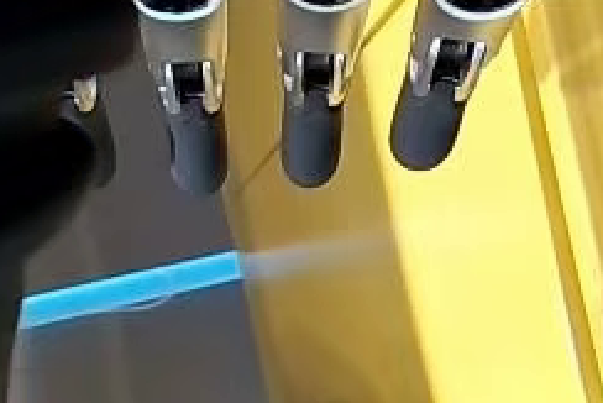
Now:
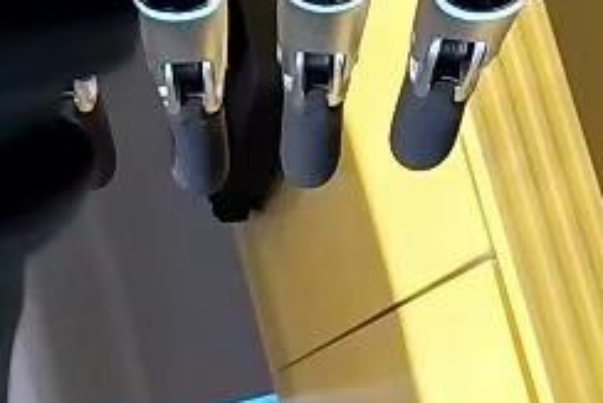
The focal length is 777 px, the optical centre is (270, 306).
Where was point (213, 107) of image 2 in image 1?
on the gripper
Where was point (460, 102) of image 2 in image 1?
on the gripper
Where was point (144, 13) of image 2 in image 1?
on the gripper
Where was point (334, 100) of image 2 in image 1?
on the gripper
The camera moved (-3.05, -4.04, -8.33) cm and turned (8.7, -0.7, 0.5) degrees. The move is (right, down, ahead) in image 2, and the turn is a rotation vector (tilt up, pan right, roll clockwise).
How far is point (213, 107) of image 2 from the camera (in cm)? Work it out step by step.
Match in image 1: it moves with the camera, so can't triangulate
Estimated depth ≈ 16.4 cm
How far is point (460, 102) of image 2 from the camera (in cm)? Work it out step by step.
Match in image 1: it moves with the camera, so can't triangulate
Estimated depth ≈ 15.3 cm
